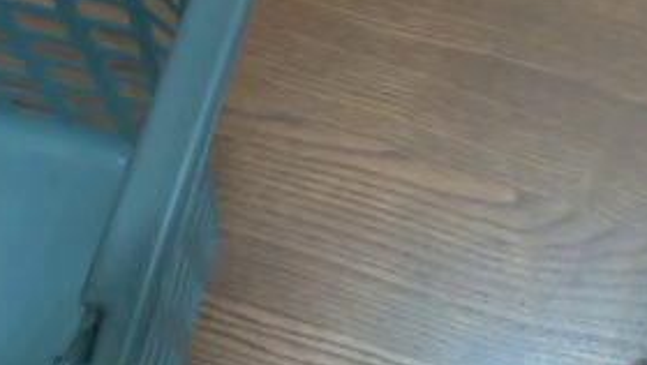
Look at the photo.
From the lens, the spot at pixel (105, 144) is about 18 inches away.
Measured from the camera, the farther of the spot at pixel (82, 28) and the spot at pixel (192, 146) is the spot at pixel (82, 28).
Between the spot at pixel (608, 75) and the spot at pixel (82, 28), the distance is 13 inches.
